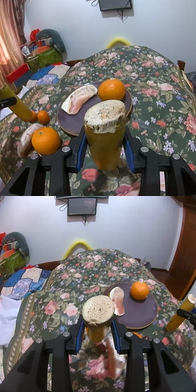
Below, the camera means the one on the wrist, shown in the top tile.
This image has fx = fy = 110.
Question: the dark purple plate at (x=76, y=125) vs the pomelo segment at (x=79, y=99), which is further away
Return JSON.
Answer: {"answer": "pomelo segment"}

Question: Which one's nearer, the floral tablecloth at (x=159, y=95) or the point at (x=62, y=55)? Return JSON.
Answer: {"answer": "floral tablecloth at (x=159, y=95)"}

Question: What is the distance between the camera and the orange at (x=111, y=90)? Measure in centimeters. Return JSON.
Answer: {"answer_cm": 23.9}

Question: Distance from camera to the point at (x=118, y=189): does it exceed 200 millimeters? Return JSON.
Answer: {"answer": false}

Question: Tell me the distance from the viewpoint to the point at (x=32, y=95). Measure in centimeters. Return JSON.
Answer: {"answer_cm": 44.1}

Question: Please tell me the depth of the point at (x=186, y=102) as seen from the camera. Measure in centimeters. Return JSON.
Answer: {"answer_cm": 22.8}

